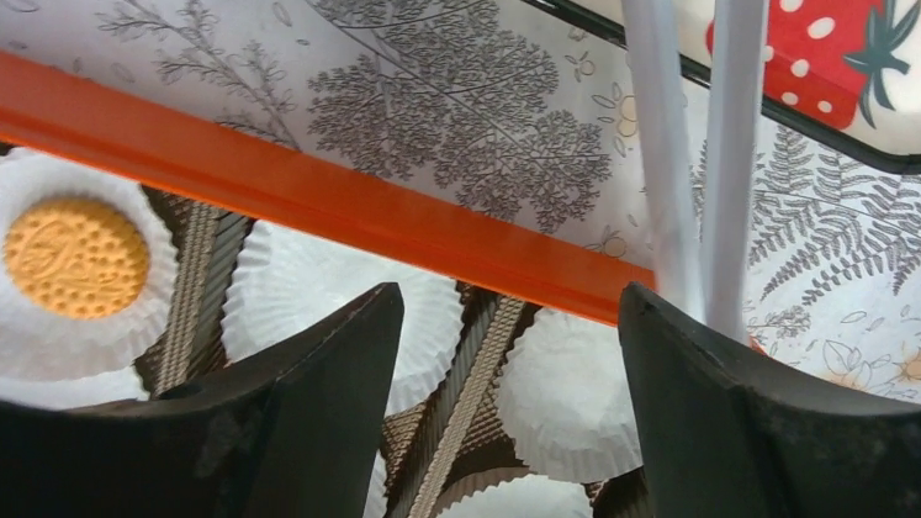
Prompt: To retreat from the strawberry-print tray near (895, 83), should a gripper at the image's centre head right or left in the picture?
1: right
2: left
Response: 2

Prompt: Which of the image's two halves, right or left, should you print if you want the part of the strawberry-print tray near (895, 83) out of the print?
1: right
2: left
Response: 2

